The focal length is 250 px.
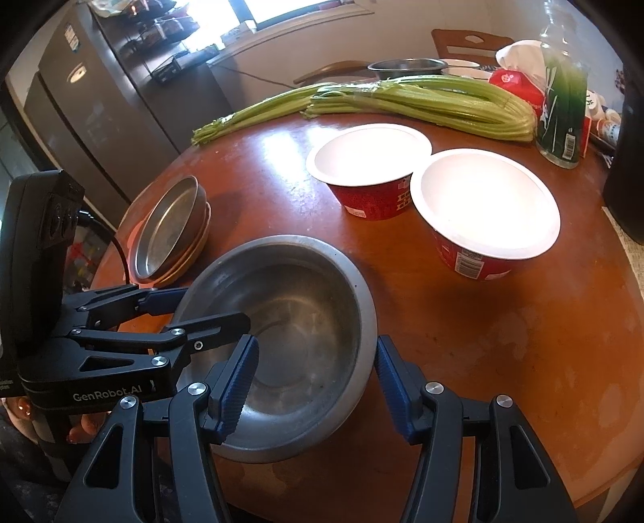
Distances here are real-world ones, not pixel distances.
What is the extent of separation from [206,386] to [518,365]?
0.171 m

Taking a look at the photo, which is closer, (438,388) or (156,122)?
(438,388)

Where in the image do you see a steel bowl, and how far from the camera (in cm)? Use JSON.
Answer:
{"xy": [290, 289], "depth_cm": 17.6}

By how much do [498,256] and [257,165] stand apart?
35.5 centimetres

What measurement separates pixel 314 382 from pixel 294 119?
1.598 ft

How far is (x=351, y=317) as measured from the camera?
13.5cm

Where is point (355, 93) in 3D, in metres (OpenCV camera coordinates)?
(0.062, -0.303, 0.329)

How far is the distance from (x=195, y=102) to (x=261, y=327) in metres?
1.270

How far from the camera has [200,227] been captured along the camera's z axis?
236 mm

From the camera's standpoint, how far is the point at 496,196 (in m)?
0.150

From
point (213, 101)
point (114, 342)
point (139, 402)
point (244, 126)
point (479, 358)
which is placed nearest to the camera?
point (139, 402)

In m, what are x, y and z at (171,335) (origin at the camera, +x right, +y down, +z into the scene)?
(-0.073, 0.030, 0.105)

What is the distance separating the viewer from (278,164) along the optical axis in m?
0.331

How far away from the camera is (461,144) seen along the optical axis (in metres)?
0.241

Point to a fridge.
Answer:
(100, 100)

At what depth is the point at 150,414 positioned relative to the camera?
0.060 m

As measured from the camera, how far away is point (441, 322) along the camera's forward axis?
0.147 meters

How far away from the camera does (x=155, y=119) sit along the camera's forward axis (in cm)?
70.3

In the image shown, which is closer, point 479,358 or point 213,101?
point 479,358

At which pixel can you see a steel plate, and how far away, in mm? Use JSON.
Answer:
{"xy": [173, 229], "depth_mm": 273}
